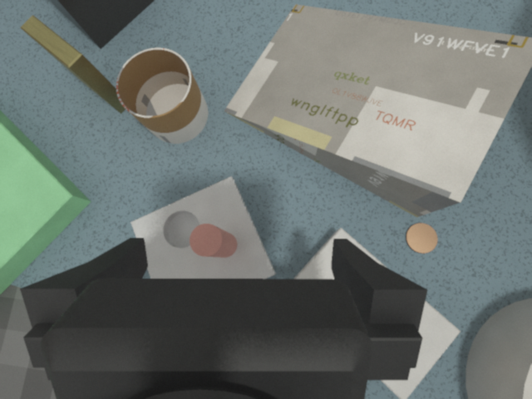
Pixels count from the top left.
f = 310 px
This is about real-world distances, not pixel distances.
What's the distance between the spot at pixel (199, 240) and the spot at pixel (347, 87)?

13.9 centimeters

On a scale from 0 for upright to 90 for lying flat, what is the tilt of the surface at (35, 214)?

90°

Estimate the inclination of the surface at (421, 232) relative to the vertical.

90°

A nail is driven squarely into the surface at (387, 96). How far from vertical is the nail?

19°

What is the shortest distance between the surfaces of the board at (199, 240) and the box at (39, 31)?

8.8 centimeters

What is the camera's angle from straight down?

12°

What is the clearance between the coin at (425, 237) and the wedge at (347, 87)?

0.4 centimeters

